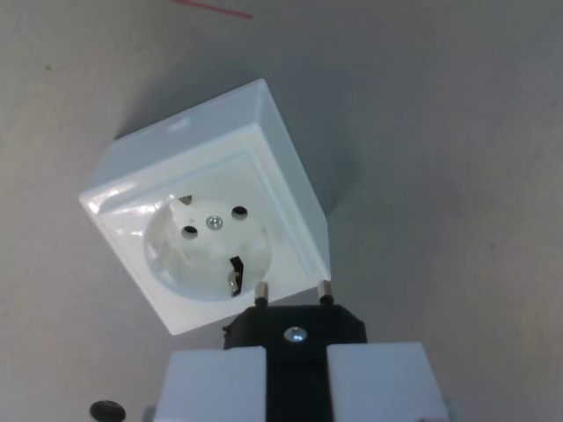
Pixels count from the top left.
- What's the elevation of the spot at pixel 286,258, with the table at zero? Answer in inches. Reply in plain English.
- It's 2.0 inches up.
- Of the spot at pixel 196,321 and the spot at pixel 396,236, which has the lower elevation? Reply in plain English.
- It's the spot at pixel 396,236.
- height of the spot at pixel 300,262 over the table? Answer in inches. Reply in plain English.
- It's 2.0 inches up.
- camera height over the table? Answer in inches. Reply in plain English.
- It's 7.6 inches up.
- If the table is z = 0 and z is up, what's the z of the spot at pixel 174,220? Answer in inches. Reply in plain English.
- It's 1.5 inches up.
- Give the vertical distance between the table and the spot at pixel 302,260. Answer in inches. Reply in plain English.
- It's 2.0 inches up.
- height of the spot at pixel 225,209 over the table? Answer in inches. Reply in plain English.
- Its height is 1.3 inches.
